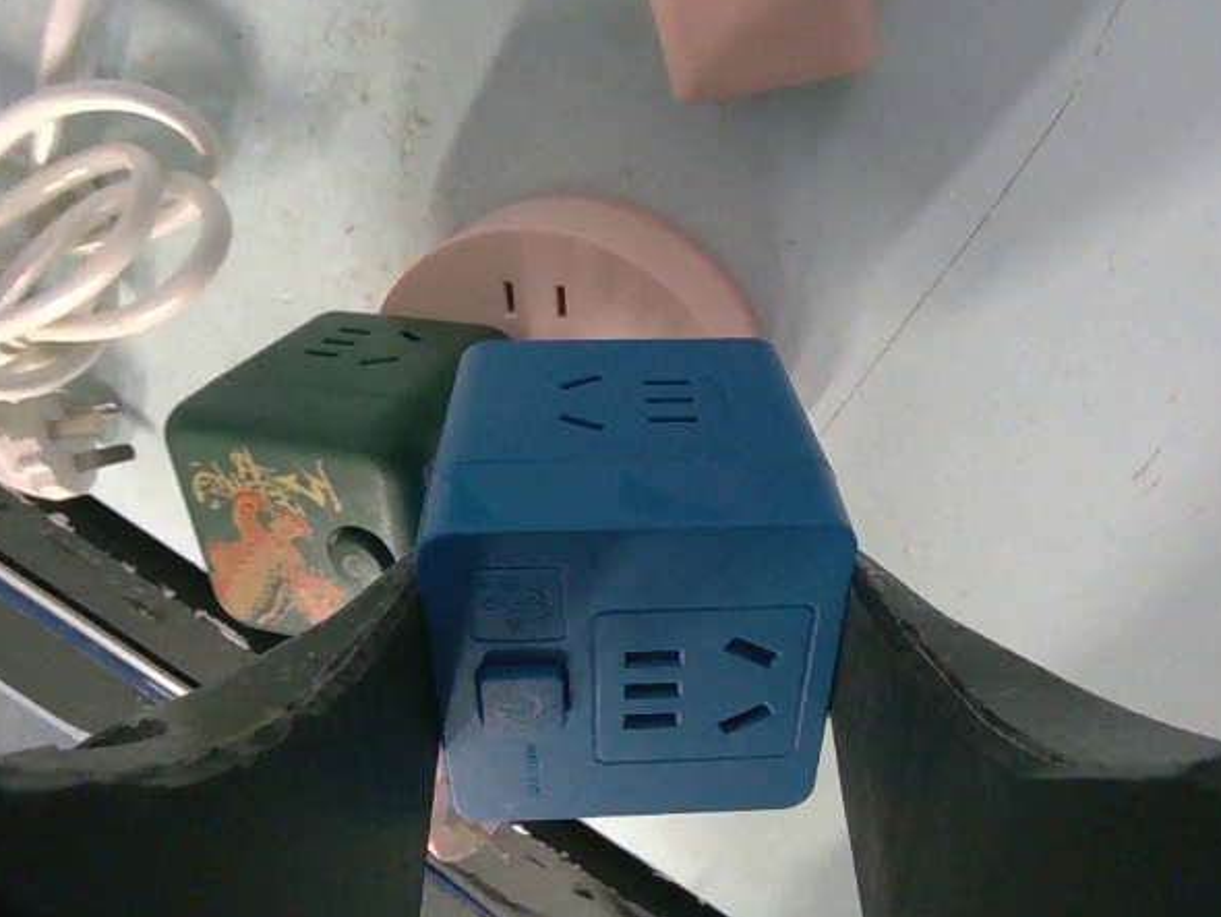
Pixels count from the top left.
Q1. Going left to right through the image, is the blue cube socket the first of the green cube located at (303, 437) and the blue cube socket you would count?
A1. no

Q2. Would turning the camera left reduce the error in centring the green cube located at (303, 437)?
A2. yes

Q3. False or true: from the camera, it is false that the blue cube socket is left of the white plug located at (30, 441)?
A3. true

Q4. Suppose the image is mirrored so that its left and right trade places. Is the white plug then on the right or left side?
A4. right

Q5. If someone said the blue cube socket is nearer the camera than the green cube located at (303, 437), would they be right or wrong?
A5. right

